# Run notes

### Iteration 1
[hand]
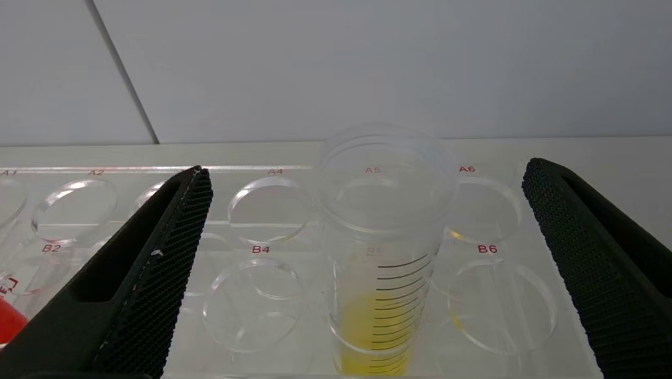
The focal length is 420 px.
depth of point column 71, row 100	26.1 centimeters
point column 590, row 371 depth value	17.1 centimeters

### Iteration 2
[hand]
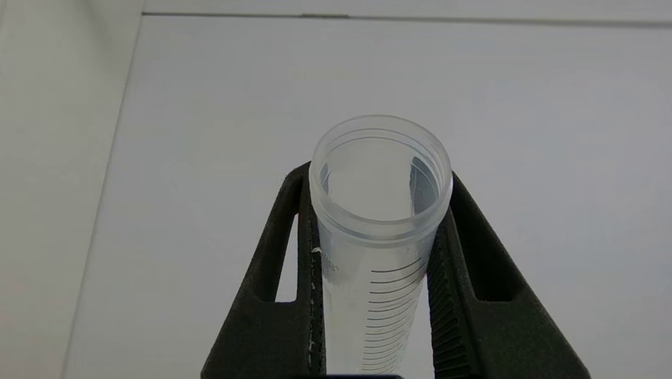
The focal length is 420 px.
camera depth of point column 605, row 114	35.6 centimeters
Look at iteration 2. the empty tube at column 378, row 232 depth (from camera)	12.6 centimeters

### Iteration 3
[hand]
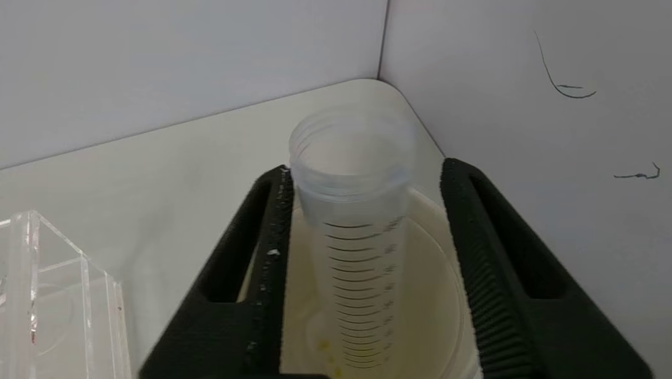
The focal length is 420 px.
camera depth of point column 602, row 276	16.2 centimeters
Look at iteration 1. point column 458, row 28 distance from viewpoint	22.1 centimeters
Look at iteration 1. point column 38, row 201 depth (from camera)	25.3 centimeters
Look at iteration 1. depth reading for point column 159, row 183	25.7 centimeters
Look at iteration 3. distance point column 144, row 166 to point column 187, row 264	7.5 centimeters
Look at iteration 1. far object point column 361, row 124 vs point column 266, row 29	Point column 361, row 124
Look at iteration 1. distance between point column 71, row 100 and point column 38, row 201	6.6 centimeters
